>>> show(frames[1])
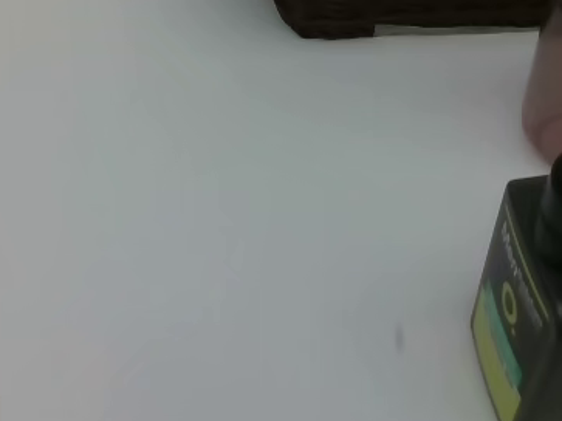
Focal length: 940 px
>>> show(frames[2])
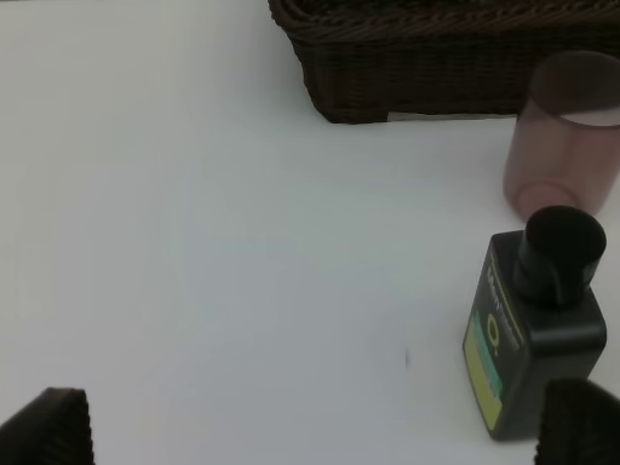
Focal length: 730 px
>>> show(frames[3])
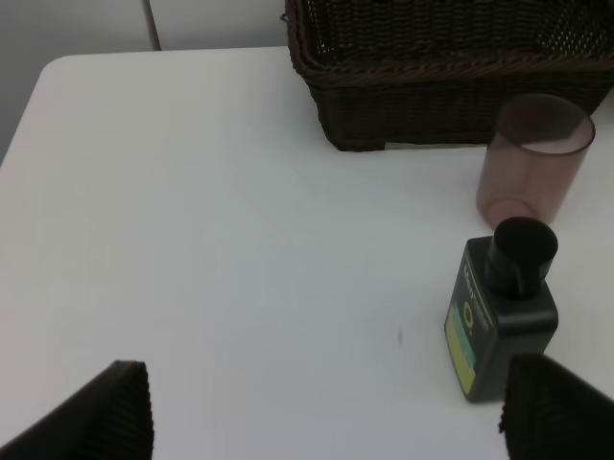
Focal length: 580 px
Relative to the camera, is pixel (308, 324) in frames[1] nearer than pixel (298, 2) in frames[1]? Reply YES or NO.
YES.

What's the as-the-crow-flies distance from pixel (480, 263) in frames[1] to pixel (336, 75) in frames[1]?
14.2 centimeters.

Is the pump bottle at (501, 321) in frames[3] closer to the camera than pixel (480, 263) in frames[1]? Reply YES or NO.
YES.

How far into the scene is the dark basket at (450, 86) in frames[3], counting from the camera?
47.7 centimeters.

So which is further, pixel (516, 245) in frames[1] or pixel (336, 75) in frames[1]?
Pixel (336, 75) in frames[1].

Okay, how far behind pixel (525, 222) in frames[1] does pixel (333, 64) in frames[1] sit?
18.8 centimeters.

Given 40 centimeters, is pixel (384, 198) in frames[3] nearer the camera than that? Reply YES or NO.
NO.

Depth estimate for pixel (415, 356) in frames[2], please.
42.3 centimeters.

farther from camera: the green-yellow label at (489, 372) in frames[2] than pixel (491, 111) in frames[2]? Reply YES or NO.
NO.

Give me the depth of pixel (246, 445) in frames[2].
38.9 centimeters.

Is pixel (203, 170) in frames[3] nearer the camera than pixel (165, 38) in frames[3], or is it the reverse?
Pixel (203, 170) in frames[3].

